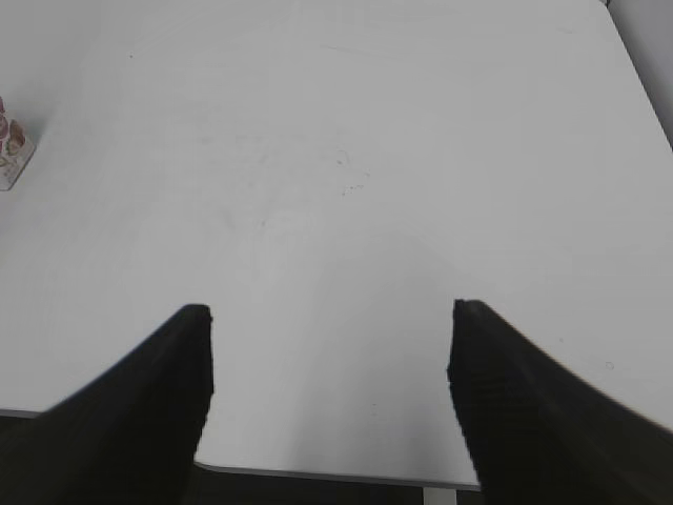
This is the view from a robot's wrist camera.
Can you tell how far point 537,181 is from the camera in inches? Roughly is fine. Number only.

18

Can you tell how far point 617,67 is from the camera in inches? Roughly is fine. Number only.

22

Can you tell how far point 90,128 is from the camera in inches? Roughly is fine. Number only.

19

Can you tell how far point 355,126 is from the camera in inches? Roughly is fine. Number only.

20

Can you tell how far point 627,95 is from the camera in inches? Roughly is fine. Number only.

21

